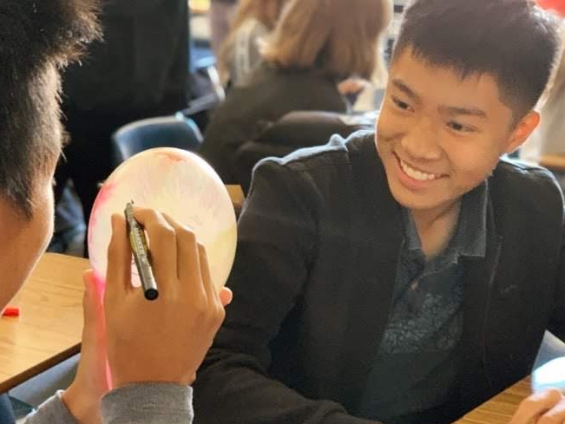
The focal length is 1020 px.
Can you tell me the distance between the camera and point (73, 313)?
1.71m

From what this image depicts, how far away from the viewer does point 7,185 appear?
0.89 metres

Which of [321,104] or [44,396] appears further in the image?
[321,104]

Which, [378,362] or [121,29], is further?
[121,29]

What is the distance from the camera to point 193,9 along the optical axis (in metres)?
5.68

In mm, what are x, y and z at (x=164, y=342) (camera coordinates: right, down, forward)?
(-102, 113, 886)

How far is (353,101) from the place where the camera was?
3.46 metres

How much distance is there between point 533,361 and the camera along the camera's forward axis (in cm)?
165

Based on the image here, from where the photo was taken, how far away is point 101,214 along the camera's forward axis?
1135mm

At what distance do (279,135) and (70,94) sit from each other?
30.8 inches

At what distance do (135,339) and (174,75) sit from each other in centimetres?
245

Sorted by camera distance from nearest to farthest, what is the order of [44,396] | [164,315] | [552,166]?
[164,315] → [44,396] → [552,166]

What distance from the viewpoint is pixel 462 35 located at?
4.88 feet

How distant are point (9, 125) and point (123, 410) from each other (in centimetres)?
27

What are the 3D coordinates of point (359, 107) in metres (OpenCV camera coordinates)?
(0.32, -0.43, 4.22)

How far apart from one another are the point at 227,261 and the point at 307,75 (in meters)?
1.92

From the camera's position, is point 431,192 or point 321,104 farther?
point 321,104

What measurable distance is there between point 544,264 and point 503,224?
87 millimetres

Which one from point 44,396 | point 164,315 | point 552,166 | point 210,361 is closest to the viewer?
point 164,315

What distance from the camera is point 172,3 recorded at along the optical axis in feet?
10.4

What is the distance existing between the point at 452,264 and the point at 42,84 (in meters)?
0.82

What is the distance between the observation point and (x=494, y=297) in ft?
5.11

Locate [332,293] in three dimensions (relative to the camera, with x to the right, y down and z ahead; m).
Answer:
(0.07, 0.12, 1.47)
